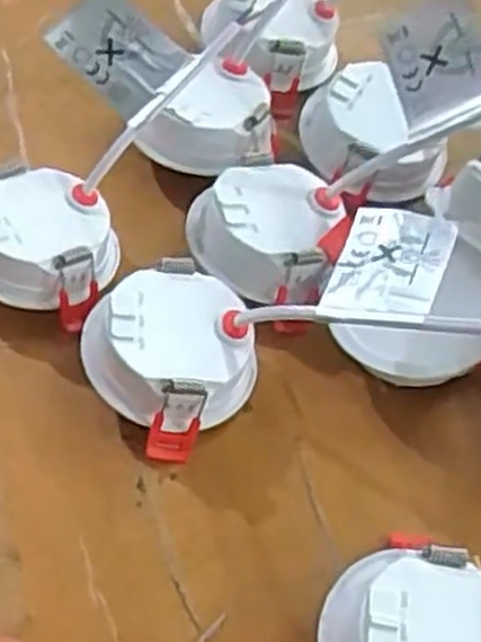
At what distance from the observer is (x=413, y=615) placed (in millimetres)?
290

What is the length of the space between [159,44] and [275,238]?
99mm

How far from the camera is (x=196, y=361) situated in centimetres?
34.1

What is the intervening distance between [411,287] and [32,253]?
0.503ft

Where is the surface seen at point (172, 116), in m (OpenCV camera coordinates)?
(-0.031, -0.094, 0.411)

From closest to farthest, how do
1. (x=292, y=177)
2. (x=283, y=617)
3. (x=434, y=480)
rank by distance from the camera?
(x=283, y=617), (x=434, y=480), (x=292, y=177)

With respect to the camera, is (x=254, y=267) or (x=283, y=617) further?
(x=254, y=267)

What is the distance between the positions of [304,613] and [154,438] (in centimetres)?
8.7

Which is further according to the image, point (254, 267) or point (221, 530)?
point (254, 267)

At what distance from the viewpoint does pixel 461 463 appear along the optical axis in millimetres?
359

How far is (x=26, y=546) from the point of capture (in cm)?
32.7

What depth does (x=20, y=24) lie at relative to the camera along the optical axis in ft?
1.611

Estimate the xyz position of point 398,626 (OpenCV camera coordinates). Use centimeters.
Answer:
(5.0, 9.8, 28.5)

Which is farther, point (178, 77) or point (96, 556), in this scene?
point (178, 77)

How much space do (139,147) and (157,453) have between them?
5.97 inches

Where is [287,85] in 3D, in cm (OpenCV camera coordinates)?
(2.3, -11.9, 45.8)

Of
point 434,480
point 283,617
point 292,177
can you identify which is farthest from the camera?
point 292,177

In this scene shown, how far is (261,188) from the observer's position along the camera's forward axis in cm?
39.0

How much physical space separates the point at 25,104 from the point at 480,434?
0.282 metres

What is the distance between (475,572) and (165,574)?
0.358ft

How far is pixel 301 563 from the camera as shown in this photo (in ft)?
1.083

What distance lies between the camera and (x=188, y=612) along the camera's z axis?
0.317m

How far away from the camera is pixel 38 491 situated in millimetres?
339
